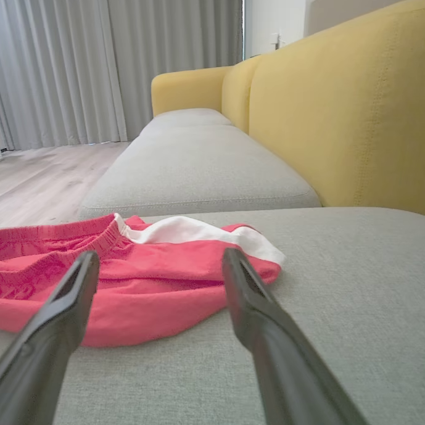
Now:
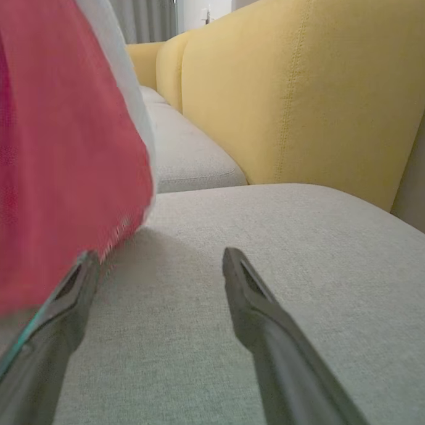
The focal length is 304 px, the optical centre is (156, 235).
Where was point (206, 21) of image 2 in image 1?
[277, 45]
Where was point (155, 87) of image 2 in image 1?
[219, 109]
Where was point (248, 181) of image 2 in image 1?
[323, 203]
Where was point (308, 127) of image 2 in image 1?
[393, 151]
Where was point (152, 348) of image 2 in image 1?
[243, 353]
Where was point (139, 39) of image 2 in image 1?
[205, 63]
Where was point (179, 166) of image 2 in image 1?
[250, 186]
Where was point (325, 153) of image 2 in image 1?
[411, 178]
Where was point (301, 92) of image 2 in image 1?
[387, 115]
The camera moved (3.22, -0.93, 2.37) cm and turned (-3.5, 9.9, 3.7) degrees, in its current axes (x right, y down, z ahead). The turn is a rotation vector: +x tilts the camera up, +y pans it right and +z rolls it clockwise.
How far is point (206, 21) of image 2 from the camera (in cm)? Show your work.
In image 1: (277, 45)
Lens distortion: small
Corrected for the turn = (277, 45) rotated by (3.5, -9.9, -3.7) degrees = (210, 23)
Parallax in x = 210 - 206 = 4 px, too small to triangulate
Depth by eye ≈ 201.9 cm
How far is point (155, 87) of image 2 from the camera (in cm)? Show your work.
In image 1: (219, 109)
Lens distortion: small
Corrected for the turn = (219, 109) rotated by (3.5, -9.9, -3.7) degrees = (158, 87)
Parallax in x = 158 - 155 = 3 px, too small to triangulate
Depth by eye ≈ 259.3 cm
